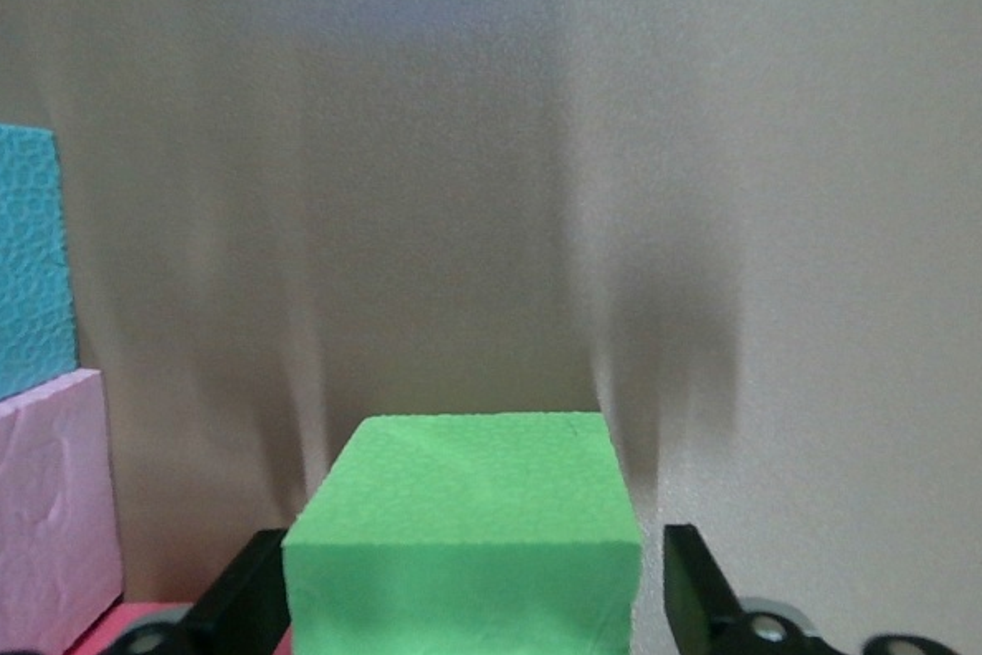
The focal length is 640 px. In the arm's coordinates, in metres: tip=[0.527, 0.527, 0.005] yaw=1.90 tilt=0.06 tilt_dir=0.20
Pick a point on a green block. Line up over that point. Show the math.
Green block: at (462, 563)
Spot straight below the gripper: (479, 535)
Offset right in the image: about 0.001 m
Offset up in the image: about 0.026 m, after correcting for the viewing angle (in raw pixels, the point is below the landing spot)
Image right, in the arm's axes = (cos(yaw), sin(yaw)) = (cos(1.90), sin(1.90)) = (-0.323, 0.946)
Image up, in the arm's axes = (-sin(yaw), cos(yaw)) = (-0.946, -0.323)
Move = offset right * image right + offset up * image up = 0.001 * (-0.323, 0.946) + 0.026 * (-0.946, -0.323) = (-0.025, -0.007) m
Goal = tip + move = (0.527, 0.527) + (-0.025, -0.007) = (0.502, 0.520) m
Length of the move = sqrt((-0.025)^2 + (-0.007)^2) = 0.026 m
Lined up before moving (within 0.02 m)? 0.026 >= 0.02, so no
